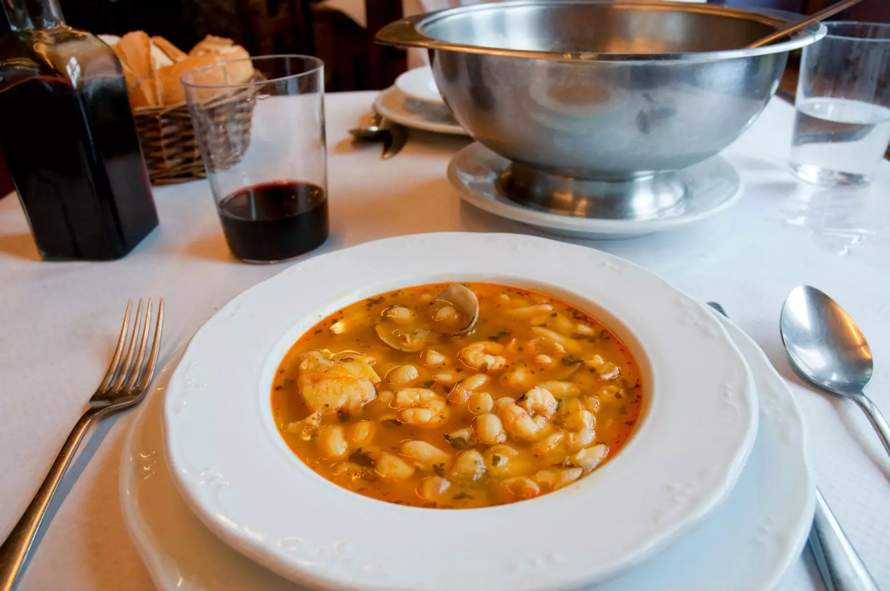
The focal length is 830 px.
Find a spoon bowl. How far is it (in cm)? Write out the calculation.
Position in the image: (825, 342)
Endpoints: (790, 293), (861, 391)
Size in pixels = √((861 − 790)² + (391 − 293)²) = 121 px
Physical size ≈ 5.6 cm
Distance = focal length × physical size ÷ size in pixels = 830 × 5.6 ÷ 121 = 38.4 cm
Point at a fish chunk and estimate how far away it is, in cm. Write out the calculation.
Position in the image: (336, 382)
Endpoints: (297, 379), (378, 383)
Size in pixels = √((378 − 297)² + (383 − 379)²) = 81 px
Physical size ≈ 3.4 cm
Distance = focal length × physical size ÷ size in pixels = 830 × 3.4 ÷ 81 = 34.8 cm
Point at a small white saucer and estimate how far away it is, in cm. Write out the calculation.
Position in the image: (693, 208)
Endpoints: (456, 189), (733, 203)
Size in pixels = √((733 − 456)² + (203 − 189)²) = 277 px
Physical size ≈ 16.7 cm
Distance = focal length × physical size ÷ size in pixels = 830 × 16.7 ÷ 277 = 50.0 cm
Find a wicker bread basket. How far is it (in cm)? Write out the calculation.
Position in the image: (182, 140)
Endpoints: (143, 157), (253, 111)
Size in pixels = √((253 − 143)² + (157 − 111)²) = 119 px
Physical size ≈ 7.8 cm
Distance = focal length × physical size ÷ size in pixels = 830 × 7.8 ÷ 119 = 54.4 cm
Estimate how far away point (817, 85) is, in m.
0.531
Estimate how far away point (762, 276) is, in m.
0.454
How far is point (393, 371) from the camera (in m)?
0.368
